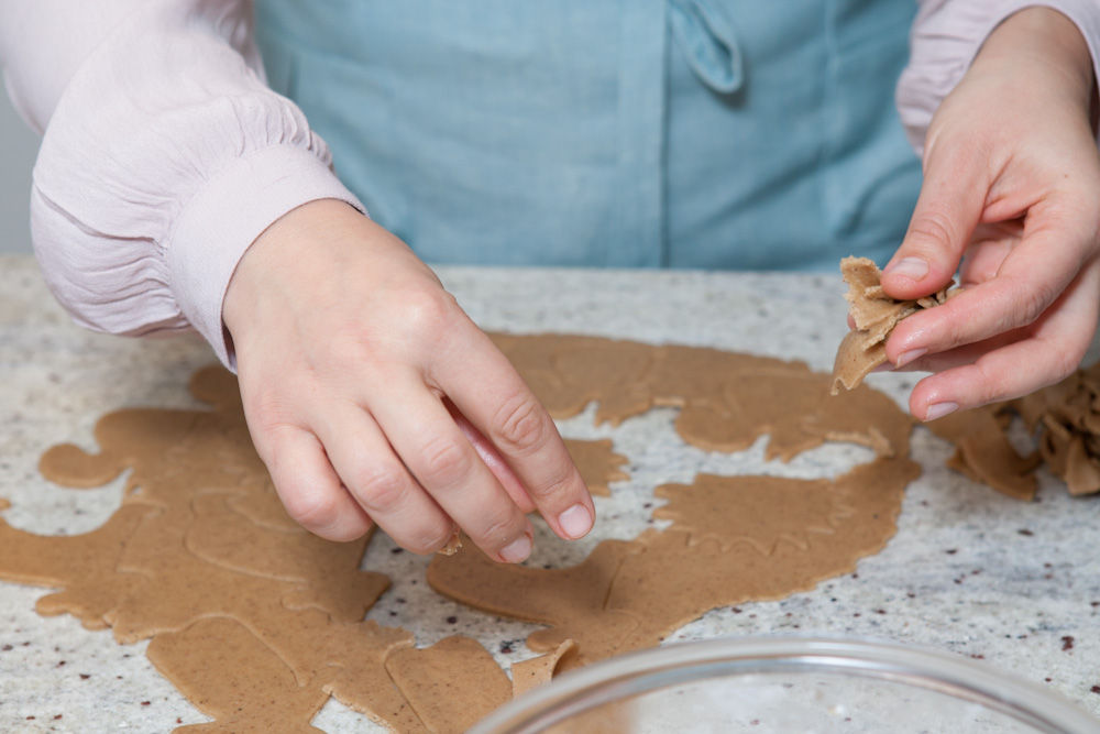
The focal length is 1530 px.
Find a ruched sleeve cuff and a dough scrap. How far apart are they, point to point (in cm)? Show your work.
Ruched sleeve cuff: at (239, 227), depth: about 54.5 cm
Dough scrap: at (871, 320), depth: about 58.3 cm
Gap across the image: about 23.5 cm
Depth gap = 58.3 - 54.5 = 3.8 cm
Total distance = sqrt(gap across the image^2 + depth gap^2) = sqrt(23.5^2 + 3.8^2) = 23.8 cm
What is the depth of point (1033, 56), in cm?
65.7
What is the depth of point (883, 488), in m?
0.67
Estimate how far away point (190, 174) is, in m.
0.56
